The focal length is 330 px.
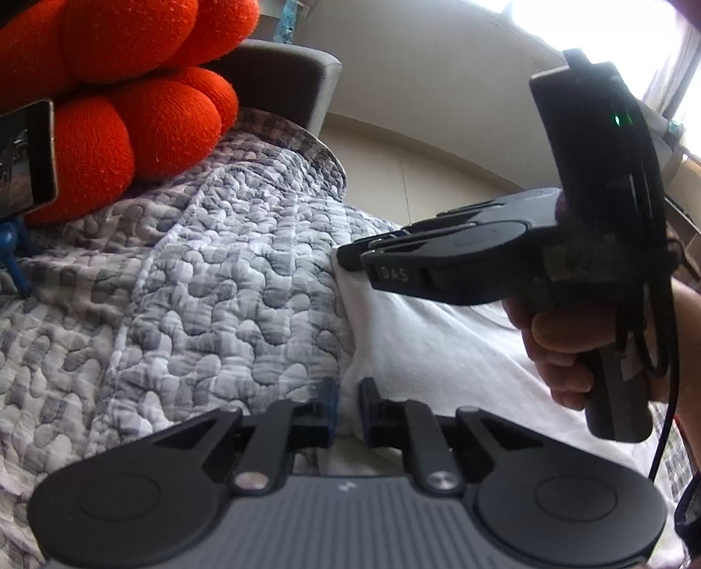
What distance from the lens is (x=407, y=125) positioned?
174.0 cm

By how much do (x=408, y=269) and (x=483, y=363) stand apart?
11.0cm

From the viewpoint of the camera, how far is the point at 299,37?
1374mm

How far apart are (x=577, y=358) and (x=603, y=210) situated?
8.5 centimetres

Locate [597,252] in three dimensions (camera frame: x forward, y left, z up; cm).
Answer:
(8.4, -8.4, 1.9)

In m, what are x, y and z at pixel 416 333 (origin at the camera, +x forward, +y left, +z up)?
(0.199, -0.043, -0.016)

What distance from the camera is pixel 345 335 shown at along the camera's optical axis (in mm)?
195

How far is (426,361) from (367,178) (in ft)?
4.470

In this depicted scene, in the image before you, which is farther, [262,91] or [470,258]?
[262,91]

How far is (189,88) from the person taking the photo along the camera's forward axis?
0.253 metres

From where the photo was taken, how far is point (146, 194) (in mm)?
245

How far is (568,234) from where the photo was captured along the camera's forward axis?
9.1 cm

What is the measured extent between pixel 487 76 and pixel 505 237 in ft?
6.740

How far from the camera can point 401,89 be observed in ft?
5.188

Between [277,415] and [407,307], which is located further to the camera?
[407,307]

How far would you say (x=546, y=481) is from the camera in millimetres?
51

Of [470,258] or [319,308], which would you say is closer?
[470,258]

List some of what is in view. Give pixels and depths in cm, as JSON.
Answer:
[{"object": "white garment", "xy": [443, 350], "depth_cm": 19.9}, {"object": "grey quilted blanket", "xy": [210, 280], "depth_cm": 18.6}]
